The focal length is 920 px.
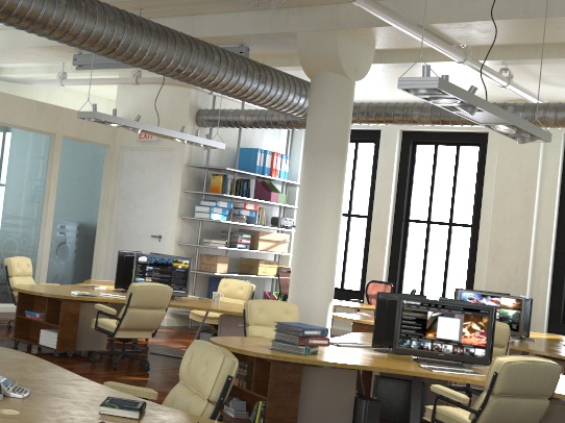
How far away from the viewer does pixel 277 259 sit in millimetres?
18897

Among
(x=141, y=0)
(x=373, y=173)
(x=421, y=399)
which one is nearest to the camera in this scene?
(x=421, y=399)

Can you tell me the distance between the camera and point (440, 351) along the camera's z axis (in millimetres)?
8662

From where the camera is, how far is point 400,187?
59.7ft

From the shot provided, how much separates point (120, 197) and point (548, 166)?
7.13m

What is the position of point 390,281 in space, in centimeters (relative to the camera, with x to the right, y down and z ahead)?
(190, 129, 1814)

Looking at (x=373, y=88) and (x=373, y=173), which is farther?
(x=373, y=173)

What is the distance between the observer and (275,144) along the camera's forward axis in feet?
60.7

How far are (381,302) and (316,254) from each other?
244cm

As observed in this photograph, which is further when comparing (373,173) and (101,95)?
(101,95)

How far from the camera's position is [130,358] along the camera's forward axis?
11.4 meters

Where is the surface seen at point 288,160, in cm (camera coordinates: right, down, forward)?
(8, -95, 1791)

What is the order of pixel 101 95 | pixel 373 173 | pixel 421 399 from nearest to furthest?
pixel 421 399 → pixel 373 173 → pixel 101 95

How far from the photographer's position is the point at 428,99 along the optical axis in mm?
7746

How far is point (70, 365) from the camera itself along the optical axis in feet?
33.4

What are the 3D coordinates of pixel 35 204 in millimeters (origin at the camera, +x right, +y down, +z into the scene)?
(-4033, -99, 14990)

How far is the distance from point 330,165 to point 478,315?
319 centimetres

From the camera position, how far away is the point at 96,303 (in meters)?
11.1

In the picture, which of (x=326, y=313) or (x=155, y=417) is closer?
(x=155, y=417)

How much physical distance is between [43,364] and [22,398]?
1114 millimetres

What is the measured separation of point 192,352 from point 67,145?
35.1 feet

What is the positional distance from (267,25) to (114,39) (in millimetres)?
2902

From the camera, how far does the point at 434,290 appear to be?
949 inches
